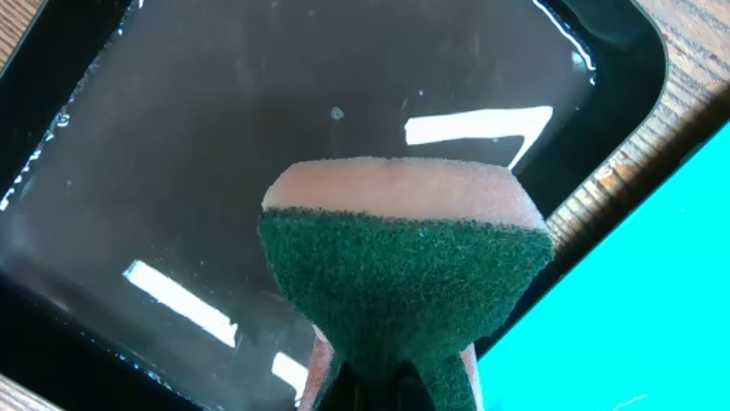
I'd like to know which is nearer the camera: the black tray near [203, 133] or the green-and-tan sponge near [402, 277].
the green-and-tan sponge
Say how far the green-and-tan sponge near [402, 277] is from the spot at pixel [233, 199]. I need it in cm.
approximately 15.1 centimeters
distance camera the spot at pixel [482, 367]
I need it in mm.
approximately 241 millimeters
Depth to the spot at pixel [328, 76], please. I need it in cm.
approximately 20.2 centimeters
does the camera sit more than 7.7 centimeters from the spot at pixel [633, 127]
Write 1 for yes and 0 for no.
1
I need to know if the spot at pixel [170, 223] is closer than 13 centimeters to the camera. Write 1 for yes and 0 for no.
0
